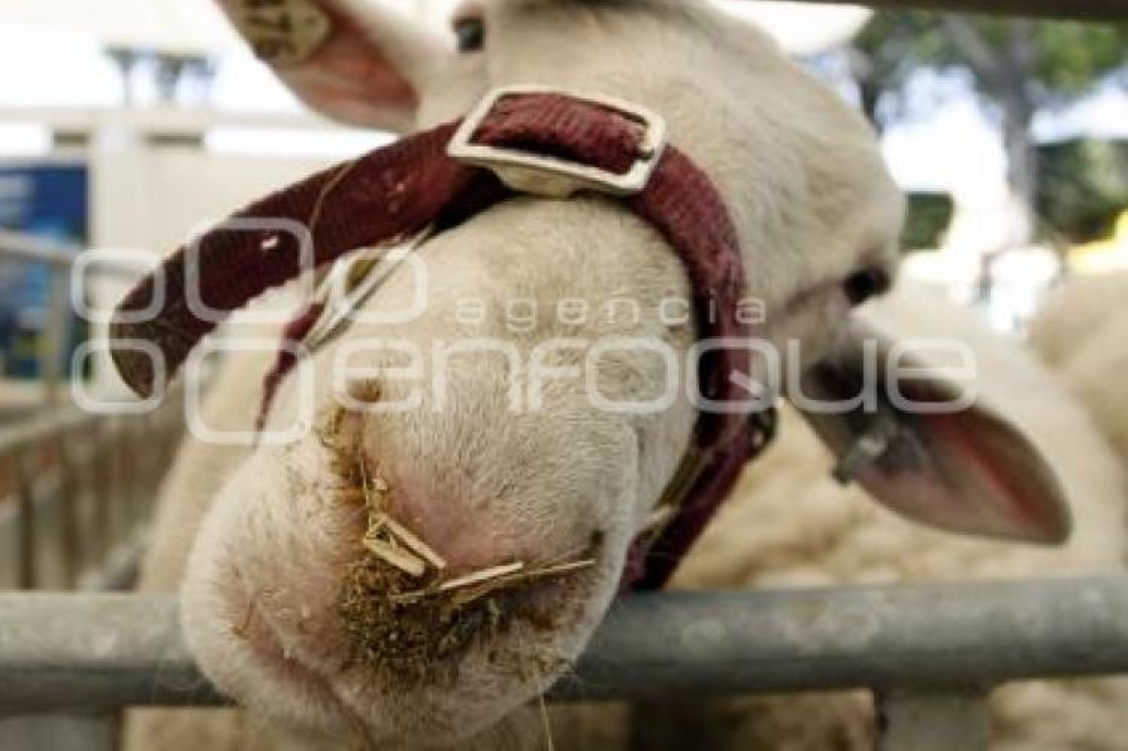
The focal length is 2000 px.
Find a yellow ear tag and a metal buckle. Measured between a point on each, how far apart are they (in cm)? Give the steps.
Yellow ear tag: at (278, 21), depth ≈ 61.6 cm
Metal buckle: at (550, 166), depth ≈ 46.2 cm
Offset in the image plane ≈ 9.8 cm
Depth offset = 61.6 - 46.2 = 15.4 cm
Total distance = sqrt(offset in the image plane^2 + depth offset^2) = sqrt(9.8^2 + 15.4^2) = 18.3 cm
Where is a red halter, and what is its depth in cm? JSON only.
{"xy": [451, 197], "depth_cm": 47.7}
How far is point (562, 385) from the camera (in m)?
0.43
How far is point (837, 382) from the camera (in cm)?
62.9
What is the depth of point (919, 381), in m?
0.62
